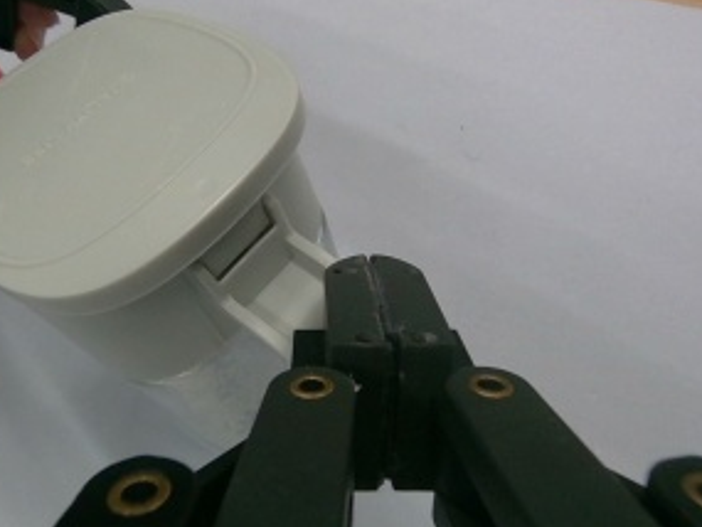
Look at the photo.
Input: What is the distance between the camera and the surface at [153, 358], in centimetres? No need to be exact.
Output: About 12 centimetres.
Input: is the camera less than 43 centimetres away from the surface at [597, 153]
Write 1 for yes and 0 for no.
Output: 1
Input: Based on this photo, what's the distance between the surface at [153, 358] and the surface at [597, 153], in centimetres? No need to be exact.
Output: About 20 centimetres.
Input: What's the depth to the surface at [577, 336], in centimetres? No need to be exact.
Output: About 19 centimetres.
